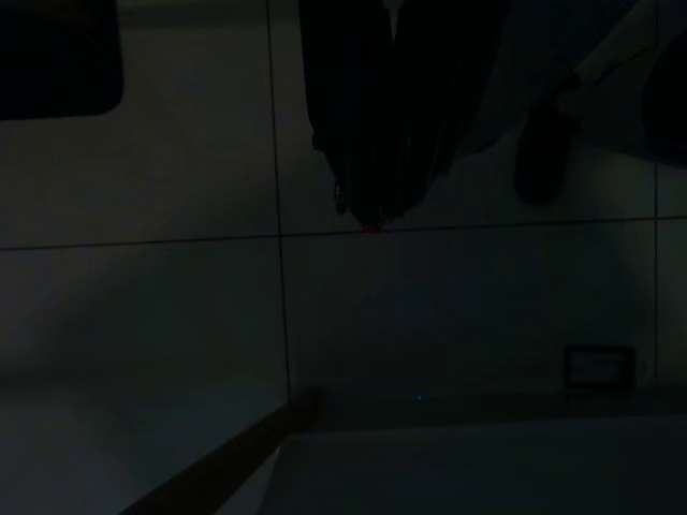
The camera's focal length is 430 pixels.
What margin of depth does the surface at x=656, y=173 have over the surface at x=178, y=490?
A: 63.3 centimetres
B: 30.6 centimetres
B
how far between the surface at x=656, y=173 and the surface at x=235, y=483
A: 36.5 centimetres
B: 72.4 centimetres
B
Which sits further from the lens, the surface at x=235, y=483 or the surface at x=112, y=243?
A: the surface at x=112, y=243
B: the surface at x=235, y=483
A
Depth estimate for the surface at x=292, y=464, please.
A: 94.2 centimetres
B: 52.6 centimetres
B
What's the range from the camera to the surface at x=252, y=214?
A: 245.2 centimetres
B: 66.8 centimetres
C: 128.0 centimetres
B
